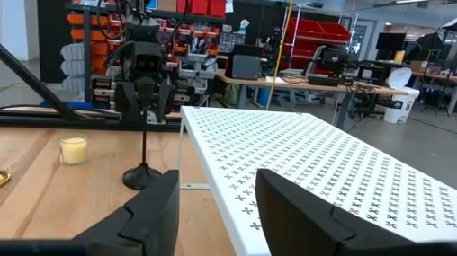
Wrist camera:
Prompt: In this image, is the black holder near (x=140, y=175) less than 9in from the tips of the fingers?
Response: Nope.

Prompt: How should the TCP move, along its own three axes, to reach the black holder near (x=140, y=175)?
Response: Left: 3.6in, down: 7.2in, forward: 13.1in.

